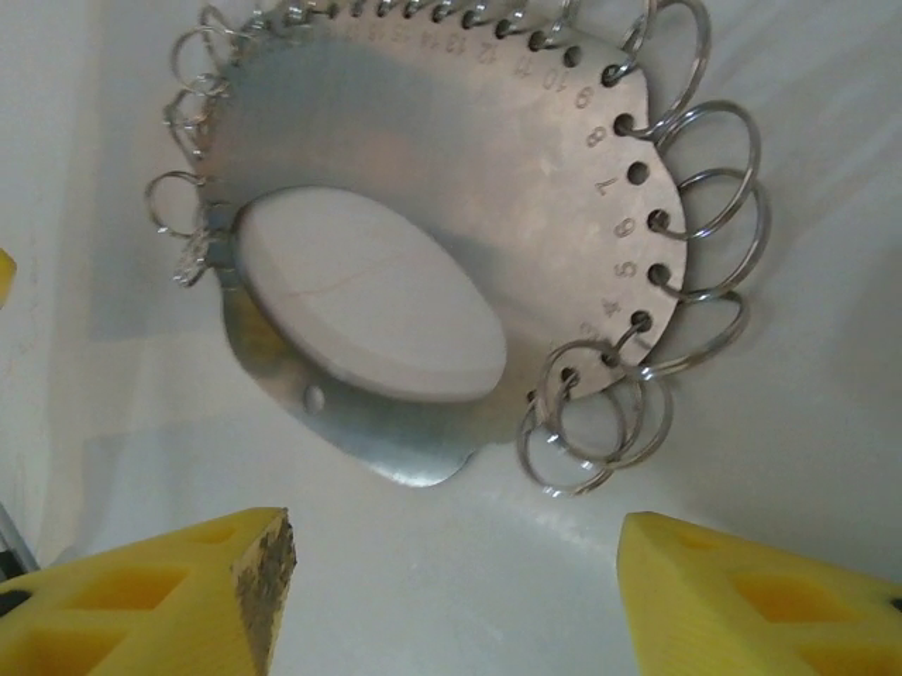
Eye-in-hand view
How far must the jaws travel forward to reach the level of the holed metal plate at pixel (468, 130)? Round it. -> 7 cm.
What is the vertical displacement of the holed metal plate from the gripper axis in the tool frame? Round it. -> 6 cm up.
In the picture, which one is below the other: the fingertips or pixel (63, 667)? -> Pixel (63, 667).
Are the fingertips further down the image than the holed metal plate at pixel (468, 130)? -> Yes.
